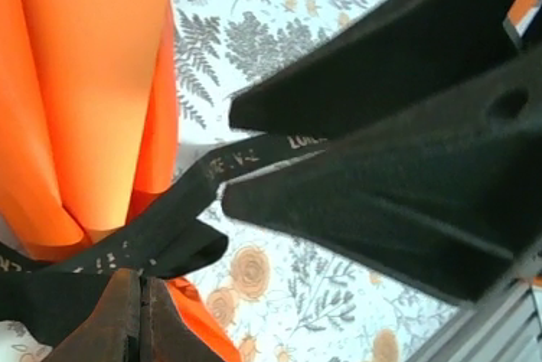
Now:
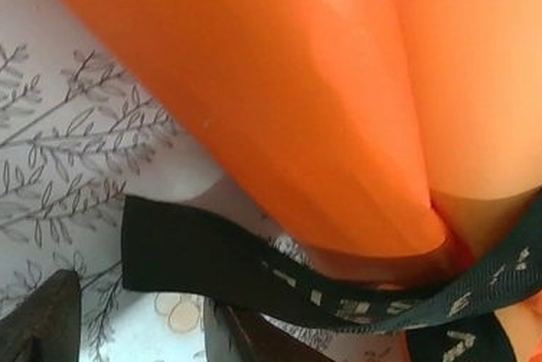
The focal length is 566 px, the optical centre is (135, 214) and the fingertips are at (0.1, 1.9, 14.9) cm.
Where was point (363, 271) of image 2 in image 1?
[47, 254]
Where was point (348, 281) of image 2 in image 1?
[40, 261]
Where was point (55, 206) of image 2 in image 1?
out of view
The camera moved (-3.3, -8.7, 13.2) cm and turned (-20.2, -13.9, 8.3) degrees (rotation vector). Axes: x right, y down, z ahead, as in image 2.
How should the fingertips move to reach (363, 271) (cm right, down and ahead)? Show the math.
In image 1: (47, 254)
Lens distortion: small
With the camera's turn undone = (47, 254) rotated by (20.2, 13.9, -8.3) degrees = (177, 53)
Disparity in y = 53 - 271 = -218 px
Pixels from centre = 53 - 214 = -161 px
Depth = (focal length * move down - pixels from centre * move ahead) / disparity = (566 * (-8.7) - (-161) * 13.2) / (-218) = (-4924.2 - (-2125.2)) / (-218) = -2799 / (-218) = 12.8 cm
Right of the camera = (x - centre x) * depth / focal length = (363 - 135) * 12.8 / 566 = 5.2 cm
Down from the camera = (y - centre y) * depth / focal length = (271 - 214) * 12.8 / 566 = 1.3 cm
Offset = (right, down, depth) - fingertips = (5.2, 1.3, 12.8) - (0.1, 1.9, 14.9) = (5.1, -0.6, -2.1) cm
Would closing now pinch that exact spot? no
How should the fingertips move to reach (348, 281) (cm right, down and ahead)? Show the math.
In image 1: (40, 261)
Lens distortion: small
With the camera's turn undone = (40, 261) rotated by (20.2, 13.9, -8.3) degrees = (171, 61)
Disparity in y = 61 - 281 = -220 px
Pixels from centre = 61 - 214 = -153 px
Depth = (focal length * move down - pixels from centre * move ahead) / disparity = (566 * (-8.7) - (-153) * 13.2) / (-220) = (-4924.2 - (-2019.6)) / (-220) = -2904.6 / (-220) = 13.2 cm
Right of the camera = (x - centre x) * depth / focal length = (348 - 135) * 13.2 / 566 = 5.0 cm
Down from the camera = (y - centre y) * depth / focal length = (281 - 214) * 13.2 / 566 = 1.6 cm
Offset = (right, down, depth) - fingertips = (5.0, 1.6, 13.2) - (0.1, 1.9, 14.9) = (4.9, -0.3, -1.7) cm
Would closing now pinch that exact spot? maybe
